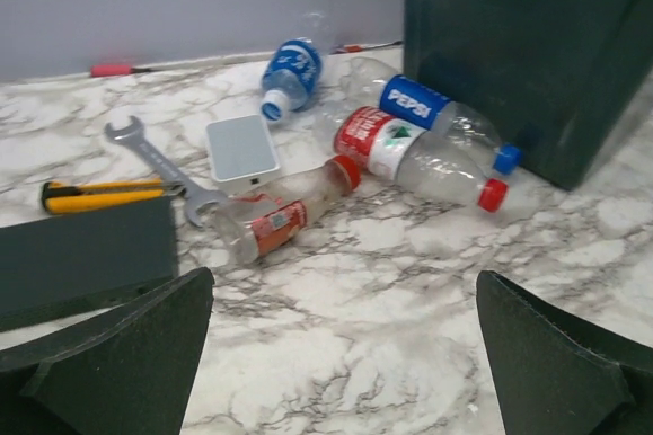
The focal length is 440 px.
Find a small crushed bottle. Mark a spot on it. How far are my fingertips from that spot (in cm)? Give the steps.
Where the fingertips would meet: at (344, 280), depth ≈ 14.9 cm
Small crushed bottle: at (262, 219), depth ≈ 38.1 cm
Forward = object depth - fingertip depth = 38.1 - 14.9 = 23.2 cm
Right of the fingertips ≈ -8.1 cm
Down from the fingertips ≈ -2.3 cm
Distance = sqrt(forward^2 + right^2 + down^2) = sqrt(23.2^2 + (-8.1)^2 + (-2.3)^2) = 24.7 cm
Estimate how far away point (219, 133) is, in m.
0.504
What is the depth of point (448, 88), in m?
0.508
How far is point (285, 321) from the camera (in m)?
0.381
